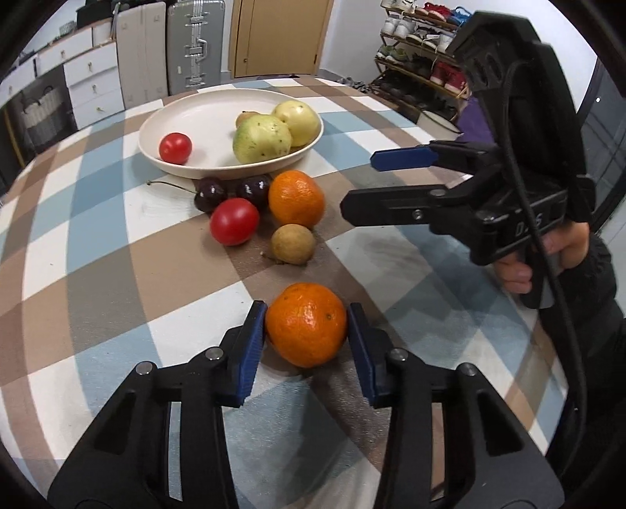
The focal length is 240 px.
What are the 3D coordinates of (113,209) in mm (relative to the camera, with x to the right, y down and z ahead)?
(-205, -38, 193)

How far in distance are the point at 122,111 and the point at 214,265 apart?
1.874 meters

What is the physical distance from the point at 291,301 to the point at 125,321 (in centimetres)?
13.4

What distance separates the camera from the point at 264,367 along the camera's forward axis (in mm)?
142

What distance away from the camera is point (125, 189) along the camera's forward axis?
211 millimetres

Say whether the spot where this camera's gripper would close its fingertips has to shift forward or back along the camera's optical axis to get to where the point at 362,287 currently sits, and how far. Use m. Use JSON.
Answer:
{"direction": "forward", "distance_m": 0.061}

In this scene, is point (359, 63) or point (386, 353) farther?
point (359, 63)

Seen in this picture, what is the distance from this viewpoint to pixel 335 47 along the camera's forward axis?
2.032 metres

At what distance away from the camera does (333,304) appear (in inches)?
4.88

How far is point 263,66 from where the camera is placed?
1.988 m

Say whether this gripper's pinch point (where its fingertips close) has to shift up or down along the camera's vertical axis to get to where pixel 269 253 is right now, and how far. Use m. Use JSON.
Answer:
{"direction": "up", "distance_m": 0.029}

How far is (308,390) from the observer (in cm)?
13.7

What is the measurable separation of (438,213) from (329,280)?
0.341 ft

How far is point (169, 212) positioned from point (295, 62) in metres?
2.769

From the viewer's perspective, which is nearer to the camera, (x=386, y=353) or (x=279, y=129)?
(x=386, y=353)

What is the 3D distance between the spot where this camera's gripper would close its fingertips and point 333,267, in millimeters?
74

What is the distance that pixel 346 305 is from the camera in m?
0.180

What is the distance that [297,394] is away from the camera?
0.134 m

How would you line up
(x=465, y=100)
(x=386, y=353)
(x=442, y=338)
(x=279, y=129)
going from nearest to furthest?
(x=386, y=353) → (x=442, y=338) → (x=279, y=129) → (x=465, y=100)

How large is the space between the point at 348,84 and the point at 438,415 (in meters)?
2.368

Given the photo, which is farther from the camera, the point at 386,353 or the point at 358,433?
the point at 358,433

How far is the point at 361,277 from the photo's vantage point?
7.79 inches

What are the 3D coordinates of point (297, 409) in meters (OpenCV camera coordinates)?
(-0.006, 0.104, 0.128)

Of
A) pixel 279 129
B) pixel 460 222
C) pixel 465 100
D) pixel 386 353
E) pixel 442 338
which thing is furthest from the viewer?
pixel 465 100

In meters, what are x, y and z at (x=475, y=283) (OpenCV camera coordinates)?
(0.185, 0.041, 0.214)

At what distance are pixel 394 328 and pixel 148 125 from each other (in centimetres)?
36.5

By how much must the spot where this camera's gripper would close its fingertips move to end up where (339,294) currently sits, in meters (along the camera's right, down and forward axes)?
(0.026, 0.003, 0.054)
